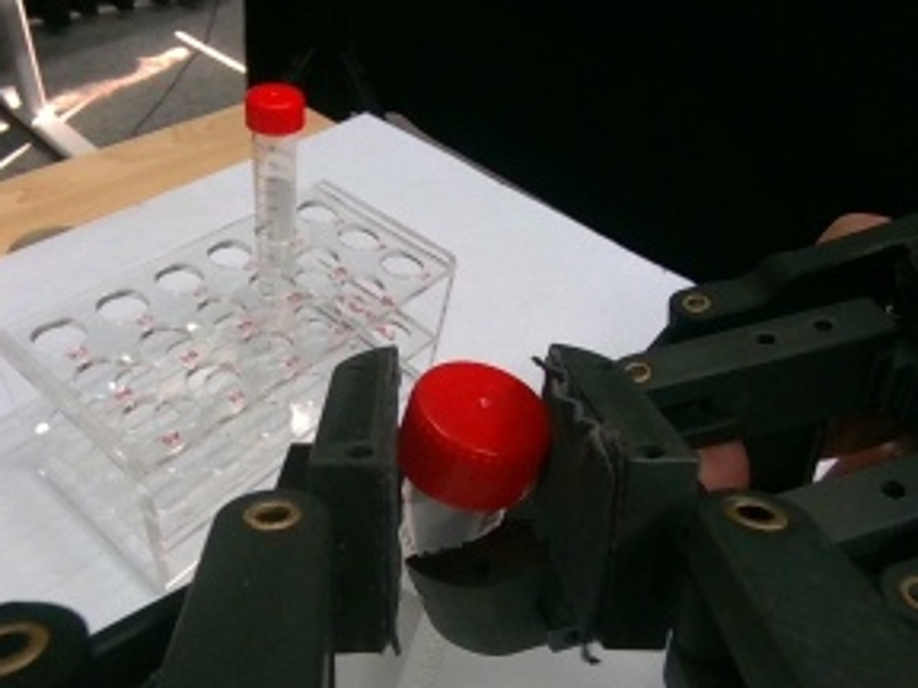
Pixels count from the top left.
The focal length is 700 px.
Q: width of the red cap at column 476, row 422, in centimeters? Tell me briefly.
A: roughly 1.9 cm
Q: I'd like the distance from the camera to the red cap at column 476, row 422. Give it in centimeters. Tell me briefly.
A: About 9.3 cm from the camera.
